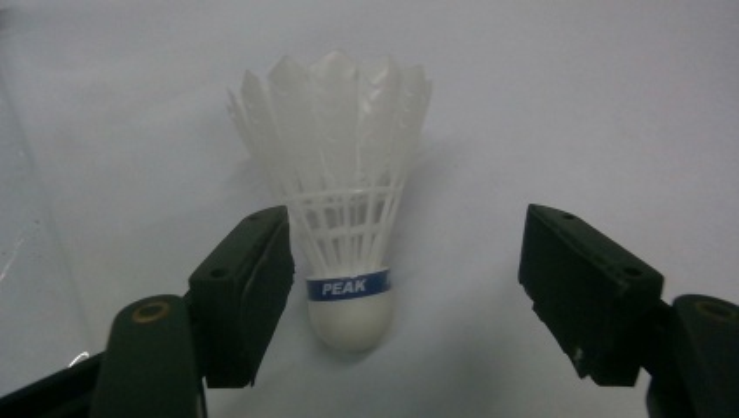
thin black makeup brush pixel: can't see any thin black makeup brush
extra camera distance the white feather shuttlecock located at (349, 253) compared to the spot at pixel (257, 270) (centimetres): 3.5
